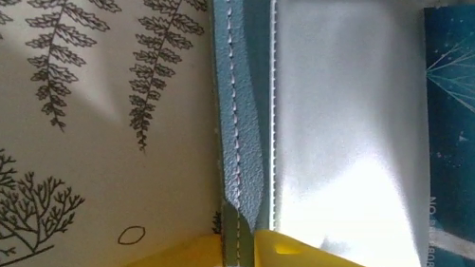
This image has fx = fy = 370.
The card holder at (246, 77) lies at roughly 3.5 inches from the camera.
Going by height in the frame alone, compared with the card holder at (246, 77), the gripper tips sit lower.
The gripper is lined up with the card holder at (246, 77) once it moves 0.1 inches right and 1.6 inches up.
